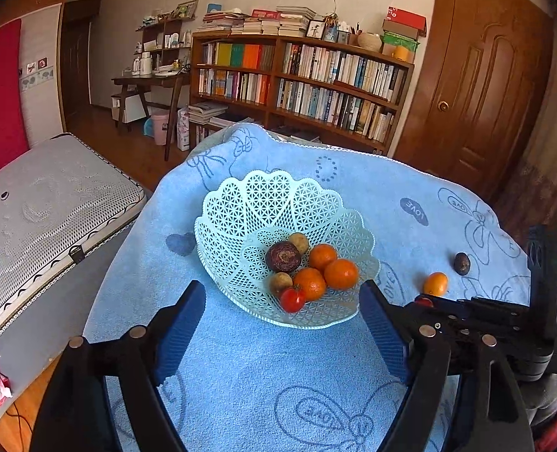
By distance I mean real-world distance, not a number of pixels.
**Question:** how far between the spot at (328, 169) and the spot at (240, 101)
**Answer:** 1406 mm

**Question:** From where this photo was taken, how far away is the spot at (267, 70)?
**Answer:** 1347 mm

**Question:** The spot at (356, 386) is how far from the spot at (465, 178)?
**Answer:** 1592 mm

